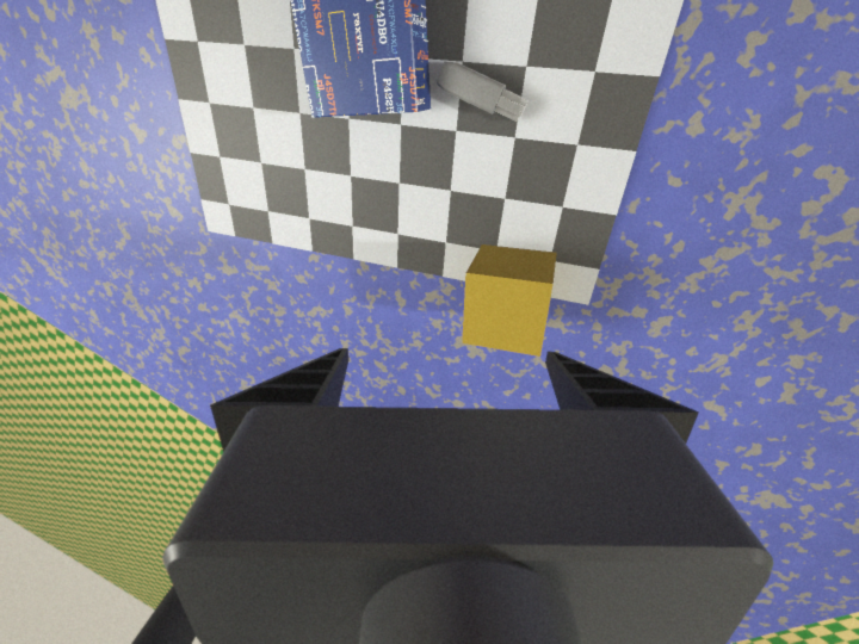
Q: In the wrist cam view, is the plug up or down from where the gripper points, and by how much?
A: up by 10.6 centimetres
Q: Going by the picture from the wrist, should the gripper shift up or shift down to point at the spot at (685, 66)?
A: up
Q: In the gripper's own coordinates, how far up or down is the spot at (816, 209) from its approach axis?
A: up by 5.0 centimetres
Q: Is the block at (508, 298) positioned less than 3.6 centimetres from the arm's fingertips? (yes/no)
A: no
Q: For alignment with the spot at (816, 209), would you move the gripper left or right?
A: right
